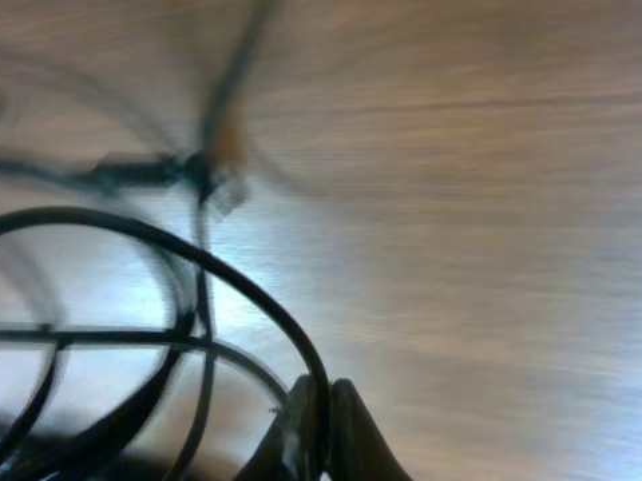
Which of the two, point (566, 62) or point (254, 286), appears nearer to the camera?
point (566, 62)

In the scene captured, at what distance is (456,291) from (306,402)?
0.383 ft

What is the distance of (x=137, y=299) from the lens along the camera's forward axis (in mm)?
263

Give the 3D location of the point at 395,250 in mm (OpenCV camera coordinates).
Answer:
(31, 4, 182)

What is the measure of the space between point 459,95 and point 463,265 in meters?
0.065

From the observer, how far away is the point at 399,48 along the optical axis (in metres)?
0.149

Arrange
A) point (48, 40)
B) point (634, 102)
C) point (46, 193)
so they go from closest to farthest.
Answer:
point (634, 102), point (48, 40), point (46, 193)

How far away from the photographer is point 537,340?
173mm

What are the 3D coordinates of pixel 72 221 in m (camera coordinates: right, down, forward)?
(-0.146, -0.011, 0.257)

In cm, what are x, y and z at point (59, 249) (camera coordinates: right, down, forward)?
(-16.3, 0.5, 27.2)

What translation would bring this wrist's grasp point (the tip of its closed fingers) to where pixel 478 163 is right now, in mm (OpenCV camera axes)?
(55, -62, 60)

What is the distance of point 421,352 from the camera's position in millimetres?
197

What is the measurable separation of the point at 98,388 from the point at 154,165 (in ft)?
0.656

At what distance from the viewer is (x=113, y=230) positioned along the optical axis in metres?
0.246

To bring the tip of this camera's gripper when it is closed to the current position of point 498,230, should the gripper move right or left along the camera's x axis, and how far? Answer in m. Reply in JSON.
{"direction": "right", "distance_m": 0.065}

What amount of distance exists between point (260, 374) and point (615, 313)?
17.6 cm

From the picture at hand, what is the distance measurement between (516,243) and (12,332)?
36.7cm

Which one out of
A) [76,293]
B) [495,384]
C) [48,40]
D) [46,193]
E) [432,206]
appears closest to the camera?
[432,206]

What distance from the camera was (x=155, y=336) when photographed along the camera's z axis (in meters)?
0.270

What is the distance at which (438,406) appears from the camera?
0.677ft

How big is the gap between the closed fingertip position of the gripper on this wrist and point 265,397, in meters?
0.172

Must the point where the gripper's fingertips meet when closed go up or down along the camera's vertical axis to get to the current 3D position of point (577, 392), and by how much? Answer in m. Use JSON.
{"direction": "down", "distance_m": 0.028}

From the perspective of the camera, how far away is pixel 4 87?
23.5cm

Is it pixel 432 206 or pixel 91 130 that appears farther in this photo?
pixel 91 130

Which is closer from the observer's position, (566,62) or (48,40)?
(566,62)

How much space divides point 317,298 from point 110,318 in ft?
0.506

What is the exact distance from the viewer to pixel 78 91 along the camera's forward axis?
215mm
